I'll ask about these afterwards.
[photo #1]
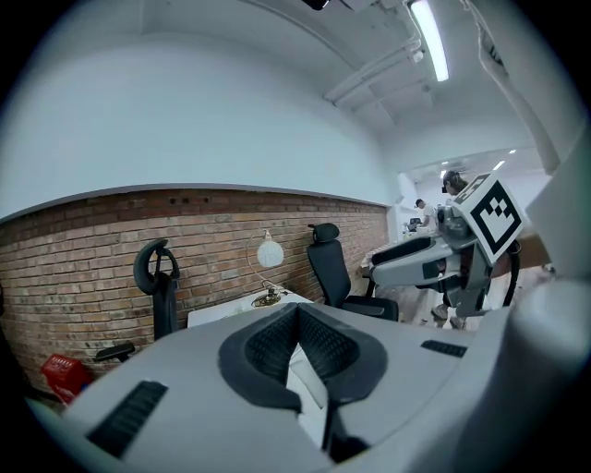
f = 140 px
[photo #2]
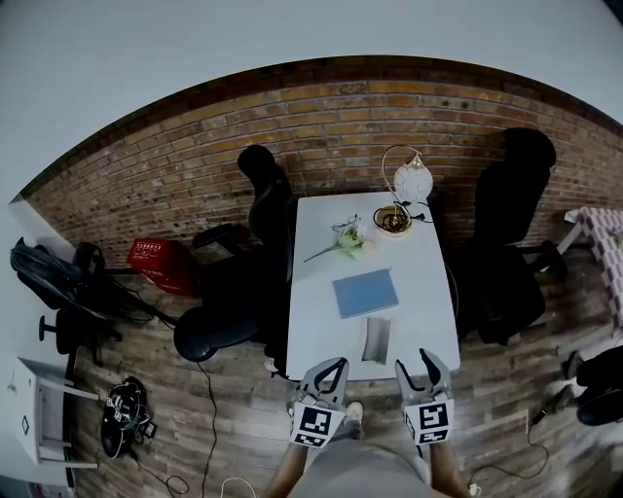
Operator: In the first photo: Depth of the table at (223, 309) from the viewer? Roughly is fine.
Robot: 64 centimeters
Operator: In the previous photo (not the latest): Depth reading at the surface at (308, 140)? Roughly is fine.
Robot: 108 centimeters
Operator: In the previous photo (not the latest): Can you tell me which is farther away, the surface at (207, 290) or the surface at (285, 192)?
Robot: the surface at (285, 192)
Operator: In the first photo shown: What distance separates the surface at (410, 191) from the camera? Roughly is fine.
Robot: 392 centimeters
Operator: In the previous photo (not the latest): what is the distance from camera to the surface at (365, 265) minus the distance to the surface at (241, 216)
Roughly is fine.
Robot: 74 centimeters
